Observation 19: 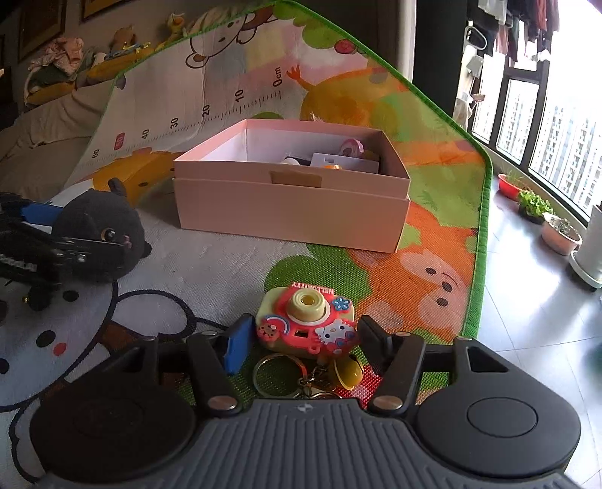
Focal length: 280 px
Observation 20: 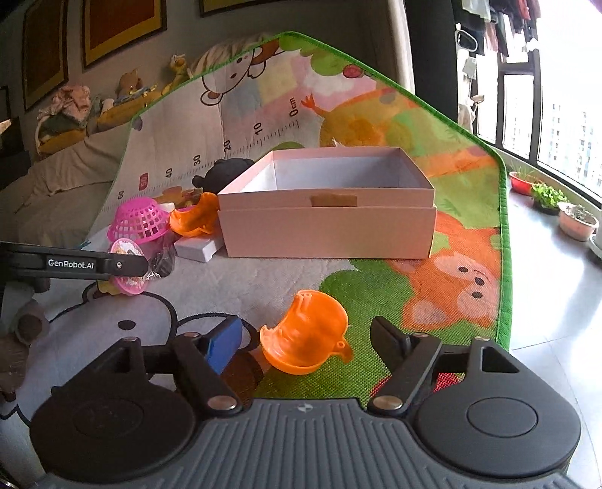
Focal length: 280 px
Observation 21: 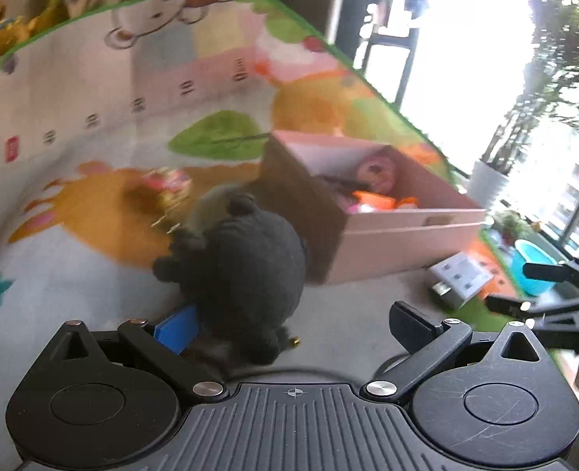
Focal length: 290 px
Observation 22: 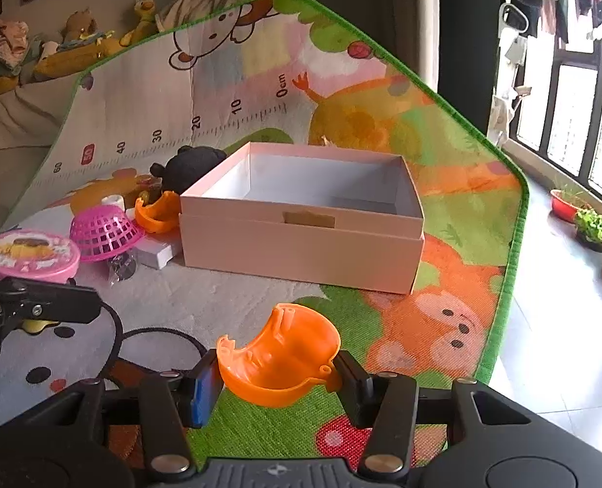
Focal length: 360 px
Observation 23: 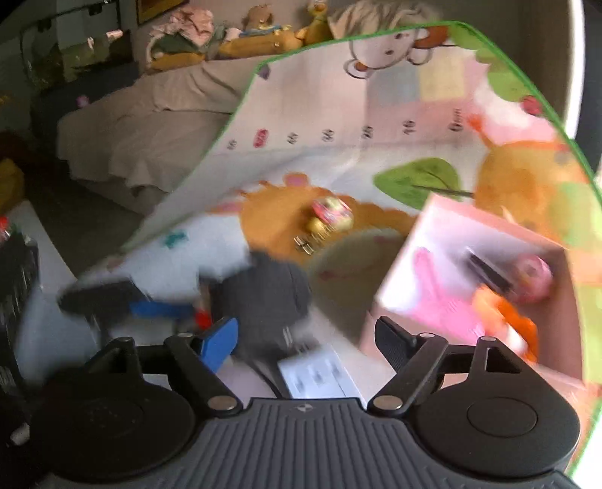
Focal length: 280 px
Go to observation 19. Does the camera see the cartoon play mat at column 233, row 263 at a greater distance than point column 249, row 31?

No

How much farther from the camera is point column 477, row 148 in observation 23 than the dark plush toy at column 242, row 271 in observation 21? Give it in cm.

24.8 cm

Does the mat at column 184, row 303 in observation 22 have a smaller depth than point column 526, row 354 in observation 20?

Yes

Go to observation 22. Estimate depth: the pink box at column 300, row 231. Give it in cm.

27.6 cm

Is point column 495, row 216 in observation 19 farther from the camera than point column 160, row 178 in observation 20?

Yes

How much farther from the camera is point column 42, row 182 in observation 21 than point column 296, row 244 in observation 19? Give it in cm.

5.1 cm

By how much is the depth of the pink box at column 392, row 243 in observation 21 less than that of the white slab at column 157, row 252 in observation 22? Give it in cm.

6.4 cm

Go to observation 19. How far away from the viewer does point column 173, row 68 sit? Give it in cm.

57.3 cm

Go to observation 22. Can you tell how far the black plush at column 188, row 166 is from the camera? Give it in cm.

39.5 cm

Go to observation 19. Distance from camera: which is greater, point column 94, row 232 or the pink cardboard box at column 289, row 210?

The pink cardboard box at column 289, row 210

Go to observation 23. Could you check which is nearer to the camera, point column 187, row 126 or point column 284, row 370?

Point column 284, row 370

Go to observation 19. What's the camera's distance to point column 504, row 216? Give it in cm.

156.3 cm

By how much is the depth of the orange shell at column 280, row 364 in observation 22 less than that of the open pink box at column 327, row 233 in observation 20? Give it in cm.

10.9 cm

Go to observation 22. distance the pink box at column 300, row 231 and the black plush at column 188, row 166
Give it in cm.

19.2 cm

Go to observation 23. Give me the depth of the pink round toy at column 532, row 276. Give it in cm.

23.8 cm

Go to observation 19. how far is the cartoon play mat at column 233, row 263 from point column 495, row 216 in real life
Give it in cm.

188.4 cm

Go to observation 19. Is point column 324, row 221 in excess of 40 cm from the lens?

No

